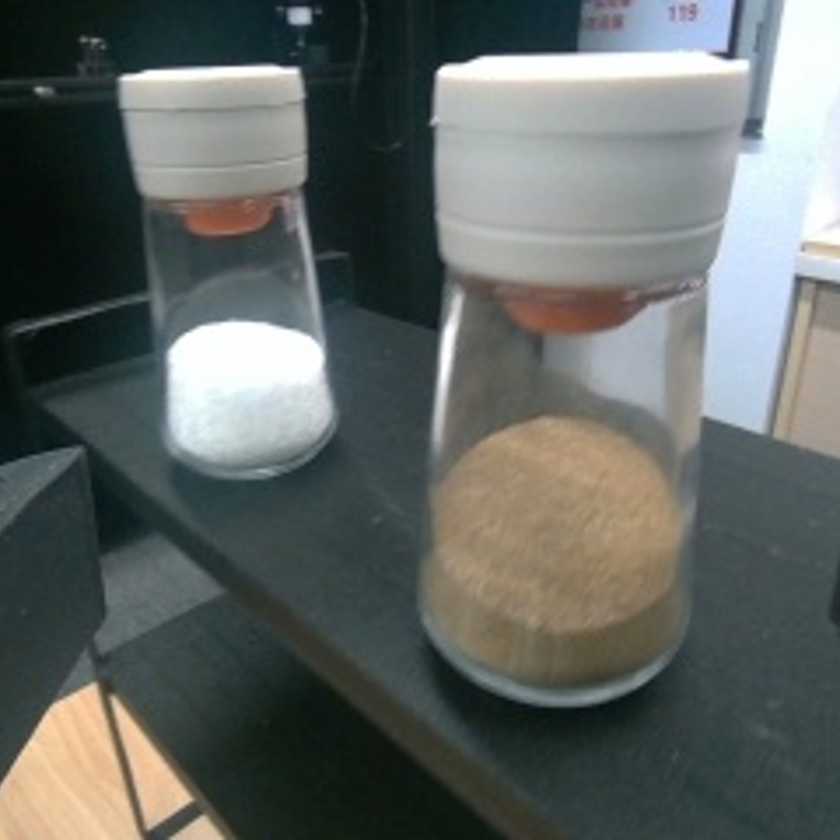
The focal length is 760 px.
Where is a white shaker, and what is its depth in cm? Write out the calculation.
Location: (236, 264)
Opposite edges: (208, 68), (252, 478)
Apparent size = sqrt((252 - 208)^2 + (478 - 68)^2) = 412 px
Physical size ≈ 14.0 cm
Depth = focal length * physical size / apparent size = 760 * 14.0 / 412 = 25.8 cm
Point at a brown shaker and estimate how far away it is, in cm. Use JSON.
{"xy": [568, 369], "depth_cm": 15.3}
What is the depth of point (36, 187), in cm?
119.2
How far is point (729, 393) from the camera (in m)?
1.499
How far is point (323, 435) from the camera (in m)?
0.303
